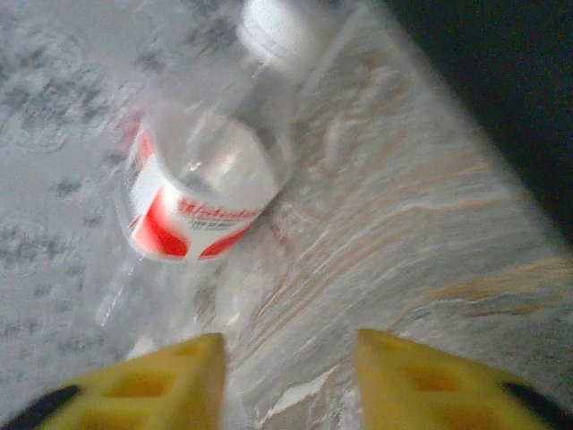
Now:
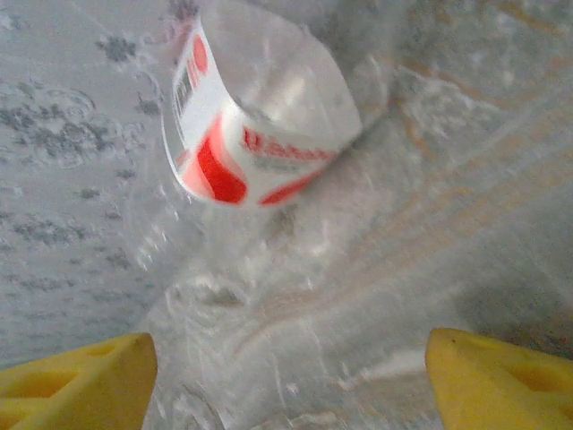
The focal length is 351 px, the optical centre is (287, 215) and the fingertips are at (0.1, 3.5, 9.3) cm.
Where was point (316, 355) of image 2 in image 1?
[237, 404]
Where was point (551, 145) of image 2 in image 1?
[341, 246]
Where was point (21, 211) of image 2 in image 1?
out of view
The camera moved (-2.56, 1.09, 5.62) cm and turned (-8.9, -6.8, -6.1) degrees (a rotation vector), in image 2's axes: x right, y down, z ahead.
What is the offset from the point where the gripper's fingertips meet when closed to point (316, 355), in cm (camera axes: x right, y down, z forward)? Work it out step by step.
Match in image 1: (237, 404)
Lens distortion: small
Without the rotation = (237, 404) rotated by (8.9, 6.8, 6.1) degrees = (265, 333)
Shift in x = 265 - 316 = -51 px
Pixels from centre = 265 - 287 = -22 px
Depth = (focal length * move right - pixels from centre * move ahead) / shift = (351 * (-2.56) - (-22) * 5.62) / (-51) = (-898.56 - (-123.64)) / (-51) = -774.92 / (-51) = 15.2 cm
Right of the camera = (x - centre x) * depth / focal length = (316 - 287) * 15.2 / 351 = 1.3 cm
Down from the camera = (y - centre y) * depth / focal length = (355 - 215) * 15.2 / 351 = 6.1 cm
Offset = (right, down, depth) - fingertips = (1.3, 6.1, 15.2) - (0.1, 3.5, 9.3) = (1.2, 2.6, 5.9) cm
Would the fingertips close on that exact spot? no
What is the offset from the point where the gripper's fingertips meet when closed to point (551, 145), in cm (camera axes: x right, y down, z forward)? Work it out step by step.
Match in image 1: (341, 246)
Lens distortion: small
Without the rotation = (341, 246) rotated by (8.9, 6.8, 6.1) degrees = (384, 199)
Shift in x = 384 - 551 = -167 px
Pixels from centre = 384 - 287 = 97 px
Depth = (focal length * move right - pixels from centre * move ahead) / shift = (351 * (-2.56) - 97 * 5.62) / (-167) = (-898.56 - 545.14) / (-167) = -1443.7 / (-167) = 8.6 cm
Right of the camera = (x - centre x) * depth / focal length = (551 - 287) * 8.6 / 351 = 6.5 cm
Down from the camera = (y - centre y) * depth / focal length = (145 - 215) * 8.6 / 351 = -1.7 cm
Offset = (right, down, depth) - fingertips = (6.5, -1.7, 8.6) - (0.1, 3.5, 9.3) = (6.4, -5.2, -0.7) cm
Would the fingertips close on that exact spot? no
